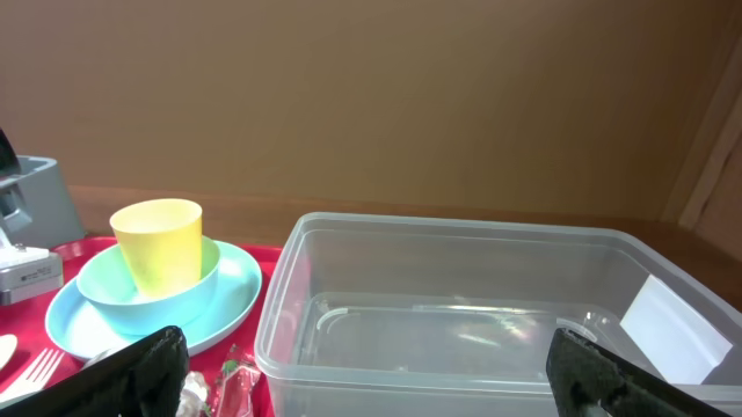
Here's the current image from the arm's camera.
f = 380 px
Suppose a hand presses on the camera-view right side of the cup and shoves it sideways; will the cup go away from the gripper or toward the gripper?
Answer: away from the gripper
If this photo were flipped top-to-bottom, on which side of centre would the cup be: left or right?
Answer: left
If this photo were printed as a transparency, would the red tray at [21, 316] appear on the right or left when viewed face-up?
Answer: left
